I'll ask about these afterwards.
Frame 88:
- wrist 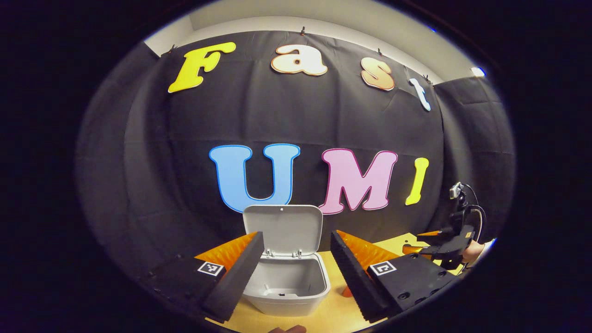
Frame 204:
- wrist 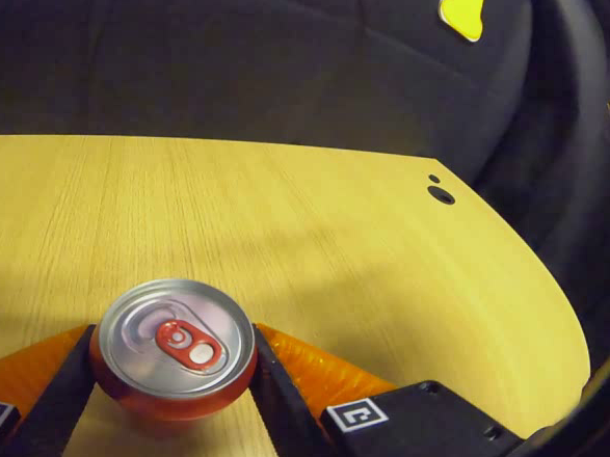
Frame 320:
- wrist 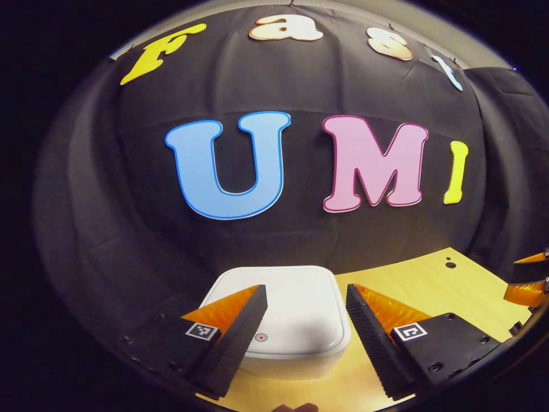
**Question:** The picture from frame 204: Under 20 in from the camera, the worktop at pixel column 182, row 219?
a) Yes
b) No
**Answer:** a

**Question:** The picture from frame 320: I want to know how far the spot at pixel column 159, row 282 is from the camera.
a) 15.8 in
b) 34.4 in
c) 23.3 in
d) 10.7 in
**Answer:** c

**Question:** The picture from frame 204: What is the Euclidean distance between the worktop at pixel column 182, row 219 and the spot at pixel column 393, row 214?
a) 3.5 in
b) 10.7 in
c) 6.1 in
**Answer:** b

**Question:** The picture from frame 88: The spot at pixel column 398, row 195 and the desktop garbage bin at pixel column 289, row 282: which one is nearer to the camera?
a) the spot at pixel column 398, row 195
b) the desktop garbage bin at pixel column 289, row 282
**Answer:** b

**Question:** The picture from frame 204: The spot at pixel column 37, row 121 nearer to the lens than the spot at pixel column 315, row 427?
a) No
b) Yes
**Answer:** a

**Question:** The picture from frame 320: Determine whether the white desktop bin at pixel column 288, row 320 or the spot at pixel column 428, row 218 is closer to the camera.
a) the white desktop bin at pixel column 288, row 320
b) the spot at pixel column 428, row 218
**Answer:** a

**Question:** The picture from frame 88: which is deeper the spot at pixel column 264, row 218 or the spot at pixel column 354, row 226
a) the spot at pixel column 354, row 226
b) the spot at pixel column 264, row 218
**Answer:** a

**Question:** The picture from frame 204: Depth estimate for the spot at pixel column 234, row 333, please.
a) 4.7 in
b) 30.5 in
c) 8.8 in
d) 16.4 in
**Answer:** a

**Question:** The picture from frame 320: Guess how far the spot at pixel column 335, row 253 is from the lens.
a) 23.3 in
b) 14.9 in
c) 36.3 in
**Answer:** a

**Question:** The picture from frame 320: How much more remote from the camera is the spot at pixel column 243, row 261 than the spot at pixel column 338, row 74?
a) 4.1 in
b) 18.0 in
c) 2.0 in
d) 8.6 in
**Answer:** d

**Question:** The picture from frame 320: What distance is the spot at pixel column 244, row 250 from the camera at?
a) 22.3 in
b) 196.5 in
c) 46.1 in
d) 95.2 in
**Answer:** a

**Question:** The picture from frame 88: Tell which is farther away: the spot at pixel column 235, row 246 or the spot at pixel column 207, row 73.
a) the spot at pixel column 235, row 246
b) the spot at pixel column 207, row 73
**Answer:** b

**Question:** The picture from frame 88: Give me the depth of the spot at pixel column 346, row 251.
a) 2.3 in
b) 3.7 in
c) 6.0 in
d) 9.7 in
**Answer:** b

